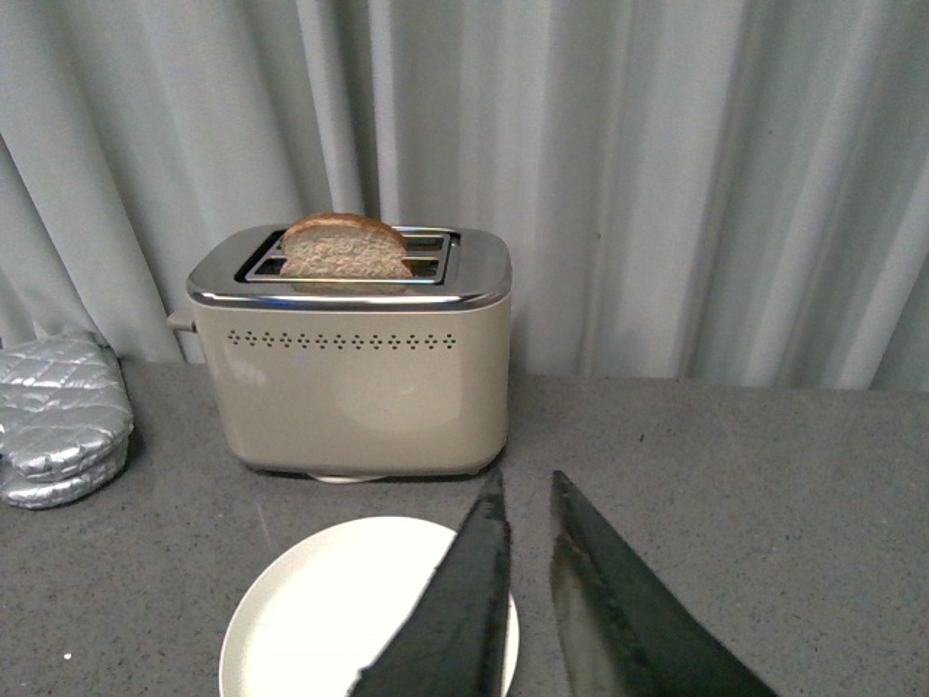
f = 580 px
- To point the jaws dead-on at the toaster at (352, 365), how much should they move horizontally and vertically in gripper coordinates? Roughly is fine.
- 9 centimeters left and 16 centimeters down
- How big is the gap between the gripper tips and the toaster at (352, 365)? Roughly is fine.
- 35 centimeters
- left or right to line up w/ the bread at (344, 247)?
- left
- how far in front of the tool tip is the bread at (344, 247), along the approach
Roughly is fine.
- 33 centimeters
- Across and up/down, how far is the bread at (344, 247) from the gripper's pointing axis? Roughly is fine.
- 10 centimeters left and 8 centimeters down
